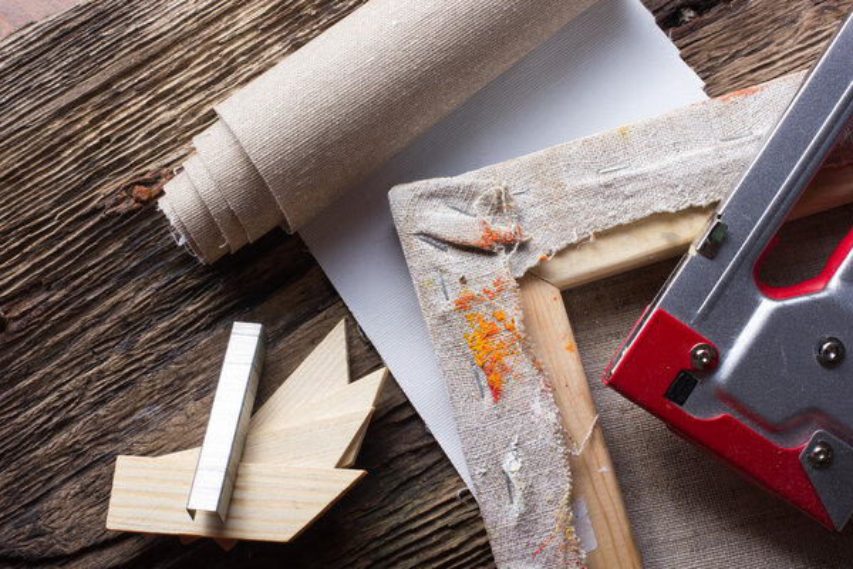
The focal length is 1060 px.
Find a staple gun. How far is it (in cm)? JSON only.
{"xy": [762, 332], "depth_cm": 31.6}
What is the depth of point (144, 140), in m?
0.359
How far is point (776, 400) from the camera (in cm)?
31.6
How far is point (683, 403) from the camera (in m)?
0.318
